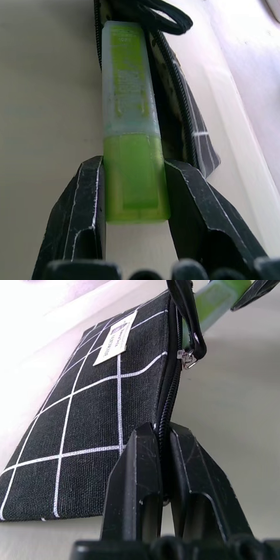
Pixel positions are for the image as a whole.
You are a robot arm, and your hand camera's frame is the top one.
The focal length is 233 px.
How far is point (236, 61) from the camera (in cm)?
33.7
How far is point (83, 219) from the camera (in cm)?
5.9
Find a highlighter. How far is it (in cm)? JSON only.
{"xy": [132, 121], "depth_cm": 9.9}
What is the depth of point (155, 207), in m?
0.083
